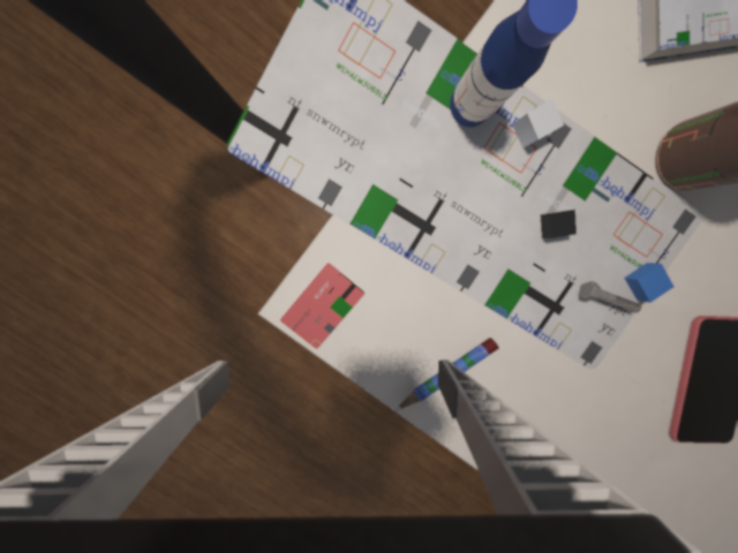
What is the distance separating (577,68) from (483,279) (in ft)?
0.77

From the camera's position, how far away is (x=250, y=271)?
1.05m

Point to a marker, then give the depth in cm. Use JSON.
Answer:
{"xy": [460, 362], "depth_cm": 31.6}

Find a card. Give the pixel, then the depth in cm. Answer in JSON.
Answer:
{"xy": [322, 305], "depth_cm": 31.3}

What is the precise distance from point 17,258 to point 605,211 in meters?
1.68

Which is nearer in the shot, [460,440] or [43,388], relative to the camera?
[460,440]

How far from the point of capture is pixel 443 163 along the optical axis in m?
0.30

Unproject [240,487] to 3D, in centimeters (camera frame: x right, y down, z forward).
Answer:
(-53.1, 87.4, 116.6)

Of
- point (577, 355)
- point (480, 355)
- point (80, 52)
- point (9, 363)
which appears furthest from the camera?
point (9, 363)

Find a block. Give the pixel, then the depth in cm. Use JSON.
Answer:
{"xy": [558, 224], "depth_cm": 29.5}

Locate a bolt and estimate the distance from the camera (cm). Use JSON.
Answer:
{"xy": [595, 292], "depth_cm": 30.3}

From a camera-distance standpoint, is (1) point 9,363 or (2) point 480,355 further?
(1) point 9,363

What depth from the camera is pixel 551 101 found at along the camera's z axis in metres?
0.27

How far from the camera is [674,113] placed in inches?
11.82

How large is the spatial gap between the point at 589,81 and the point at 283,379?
1167 mm

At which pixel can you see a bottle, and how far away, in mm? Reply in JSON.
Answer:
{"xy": [510, 58], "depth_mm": 195}

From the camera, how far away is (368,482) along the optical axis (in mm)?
1184

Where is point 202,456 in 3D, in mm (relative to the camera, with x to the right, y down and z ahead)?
(-674, 730, 1142)

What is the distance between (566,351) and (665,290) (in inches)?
4.73

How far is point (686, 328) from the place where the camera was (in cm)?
33.4

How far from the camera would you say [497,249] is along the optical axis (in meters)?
0.31

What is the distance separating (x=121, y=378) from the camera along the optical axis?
1.09m

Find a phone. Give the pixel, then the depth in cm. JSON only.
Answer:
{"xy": [708, 384], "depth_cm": 33.5}
